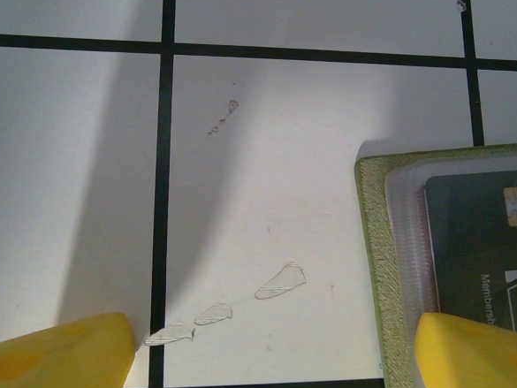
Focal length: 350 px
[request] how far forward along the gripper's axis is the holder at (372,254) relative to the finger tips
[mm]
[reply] Approx. 16 mm
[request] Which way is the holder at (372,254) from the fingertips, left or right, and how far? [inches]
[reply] Right 1.1 in
